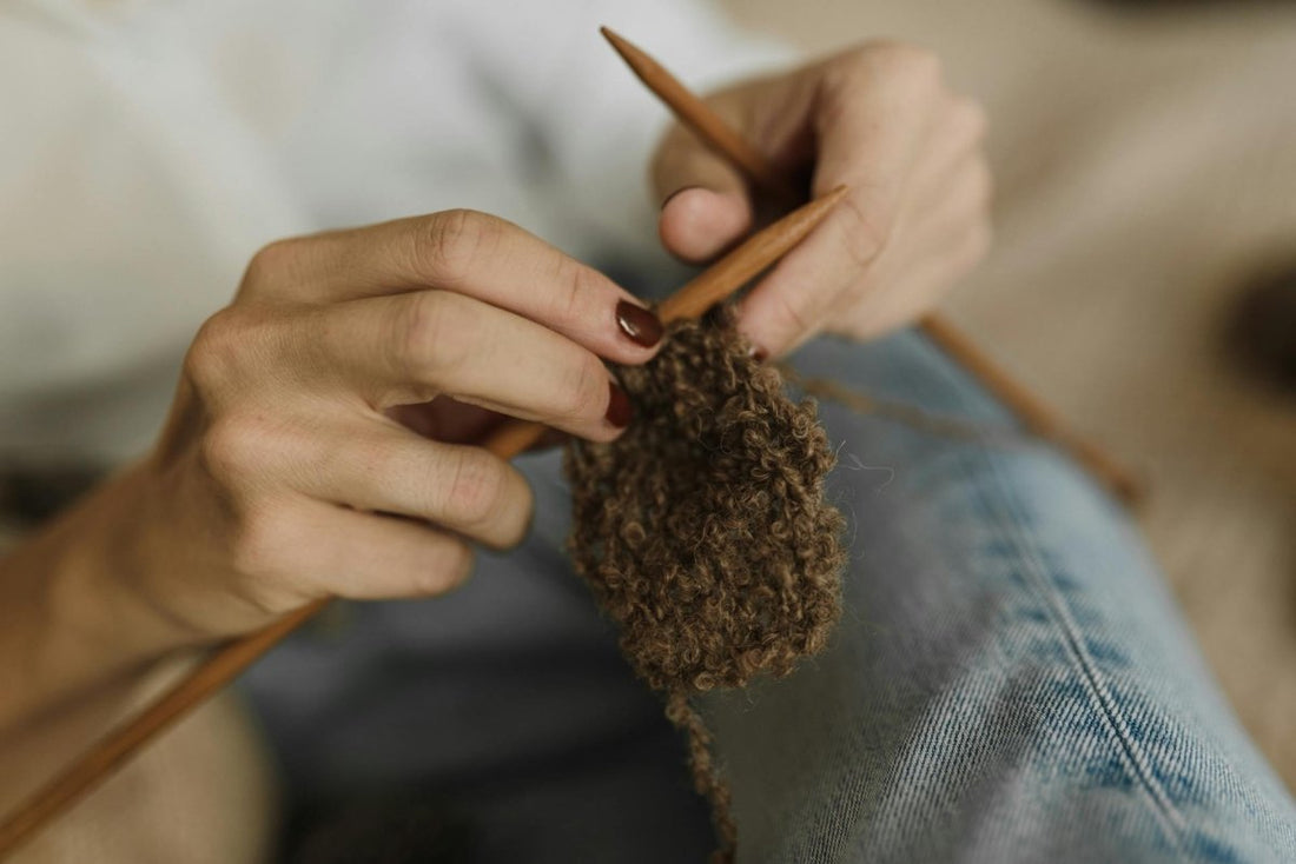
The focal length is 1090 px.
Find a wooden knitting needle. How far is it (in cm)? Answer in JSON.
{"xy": [931, 323], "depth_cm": 27.8}
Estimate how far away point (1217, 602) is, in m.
0.321
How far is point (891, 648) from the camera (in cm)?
20.5
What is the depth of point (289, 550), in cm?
18.8
